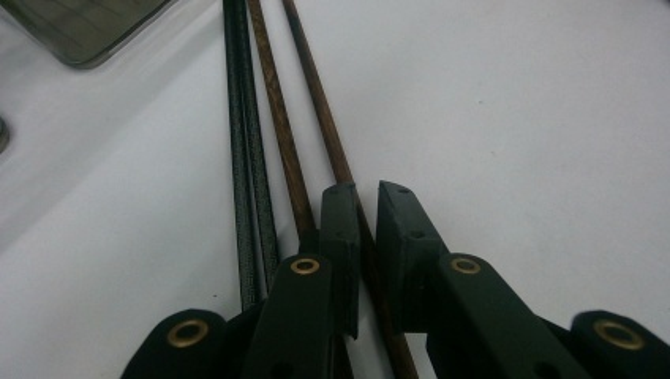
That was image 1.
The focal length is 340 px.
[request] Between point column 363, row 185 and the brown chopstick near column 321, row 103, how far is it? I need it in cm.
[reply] 4 centimetres.
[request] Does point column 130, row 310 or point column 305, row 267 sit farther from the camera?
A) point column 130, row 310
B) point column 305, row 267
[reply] A
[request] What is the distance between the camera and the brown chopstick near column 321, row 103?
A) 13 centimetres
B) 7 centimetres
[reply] A
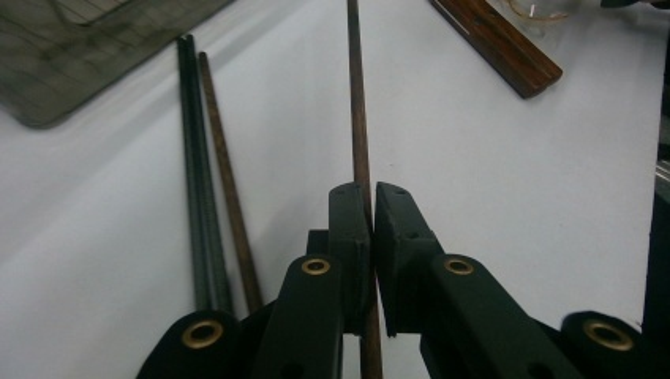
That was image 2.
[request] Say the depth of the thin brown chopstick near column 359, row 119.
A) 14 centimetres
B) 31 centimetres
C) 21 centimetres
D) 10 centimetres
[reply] A
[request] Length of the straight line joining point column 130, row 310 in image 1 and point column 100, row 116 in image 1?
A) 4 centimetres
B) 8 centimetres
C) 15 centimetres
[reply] B
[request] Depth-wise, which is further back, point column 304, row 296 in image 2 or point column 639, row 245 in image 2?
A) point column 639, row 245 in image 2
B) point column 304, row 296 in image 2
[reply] A
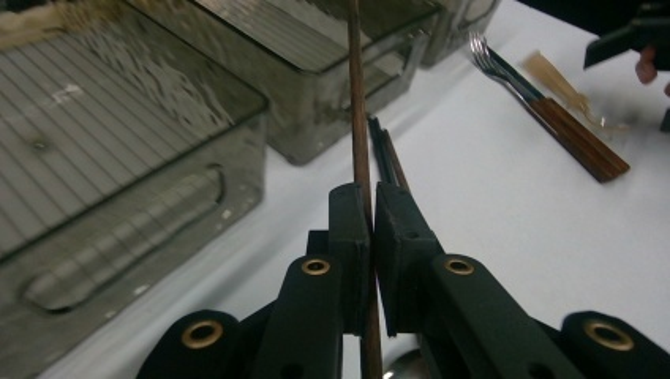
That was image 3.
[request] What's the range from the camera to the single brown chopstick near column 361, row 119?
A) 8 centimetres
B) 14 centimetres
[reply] B
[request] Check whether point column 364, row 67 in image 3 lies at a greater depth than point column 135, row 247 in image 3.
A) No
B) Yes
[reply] B
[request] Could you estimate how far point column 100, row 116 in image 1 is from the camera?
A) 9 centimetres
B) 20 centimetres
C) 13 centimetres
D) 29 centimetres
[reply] C
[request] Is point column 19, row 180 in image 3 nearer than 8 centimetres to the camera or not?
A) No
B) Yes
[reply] A
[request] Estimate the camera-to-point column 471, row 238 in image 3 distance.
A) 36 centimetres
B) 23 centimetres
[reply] B
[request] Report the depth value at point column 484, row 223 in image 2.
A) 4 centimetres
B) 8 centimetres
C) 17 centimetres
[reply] C
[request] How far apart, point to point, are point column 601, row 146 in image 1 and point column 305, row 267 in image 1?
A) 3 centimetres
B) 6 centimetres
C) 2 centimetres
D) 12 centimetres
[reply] D
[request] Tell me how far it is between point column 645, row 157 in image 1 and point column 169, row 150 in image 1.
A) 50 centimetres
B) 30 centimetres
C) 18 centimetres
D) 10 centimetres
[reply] C
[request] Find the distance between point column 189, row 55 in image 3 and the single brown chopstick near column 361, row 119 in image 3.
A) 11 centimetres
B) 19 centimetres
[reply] A
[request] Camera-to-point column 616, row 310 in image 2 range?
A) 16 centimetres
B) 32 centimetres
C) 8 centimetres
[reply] A
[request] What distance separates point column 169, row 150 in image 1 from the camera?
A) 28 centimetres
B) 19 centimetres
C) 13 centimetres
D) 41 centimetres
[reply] C
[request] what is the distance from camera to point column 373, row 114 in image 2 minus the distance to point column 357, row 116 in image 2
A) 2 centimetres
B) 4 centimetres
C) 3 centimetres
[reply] B
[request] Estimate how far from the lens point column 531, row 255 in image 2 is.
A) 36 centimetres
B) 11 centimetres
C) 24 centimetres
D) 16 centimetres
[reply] D
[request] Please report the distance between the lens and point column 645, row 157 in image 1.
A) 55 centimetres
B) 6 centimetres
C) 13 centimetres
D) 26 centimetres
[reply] C
